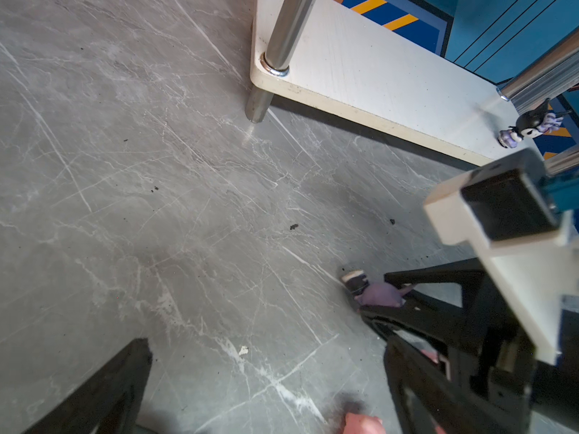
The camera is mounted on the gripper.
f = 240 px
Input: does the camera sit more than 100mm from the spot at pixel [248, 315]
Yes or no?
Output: Yes
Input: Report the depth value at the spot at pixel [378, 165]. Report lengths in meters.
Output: 0.356m
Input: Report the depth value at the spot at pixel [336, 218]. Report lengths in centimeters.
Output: 28.5cm
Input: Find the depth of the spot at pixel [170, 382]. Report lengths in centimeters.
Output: 16.3cm
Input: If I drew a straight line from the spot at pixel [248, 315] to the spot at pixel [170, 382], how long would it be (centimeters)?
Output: 6.9cm
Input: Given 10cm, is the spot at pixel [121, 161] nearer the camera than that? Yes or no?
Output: No
